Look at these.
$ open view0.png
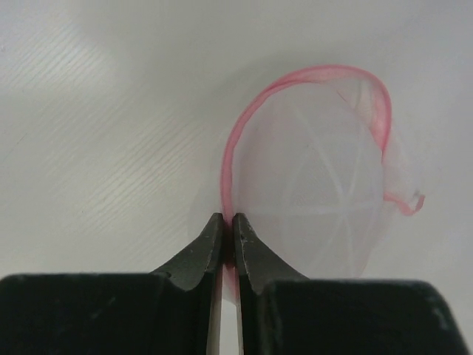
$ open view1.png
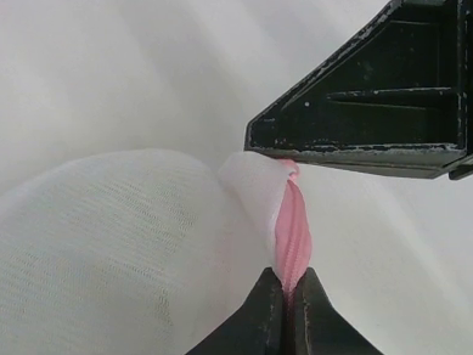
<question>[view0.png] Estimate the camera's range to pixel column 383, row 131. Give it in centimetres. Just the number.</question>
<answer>24.6</answer>
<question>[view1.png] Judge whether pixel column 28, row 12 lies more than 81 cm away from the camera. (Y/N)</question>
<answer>N</answer>
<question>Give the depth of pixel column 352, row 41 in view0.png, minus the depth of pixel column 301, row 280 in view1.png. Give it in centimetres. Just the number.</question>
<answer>11.3</answer>
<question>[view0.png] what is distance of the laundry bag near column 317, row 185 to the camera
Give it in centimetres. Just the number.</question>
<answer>23.9</answer>
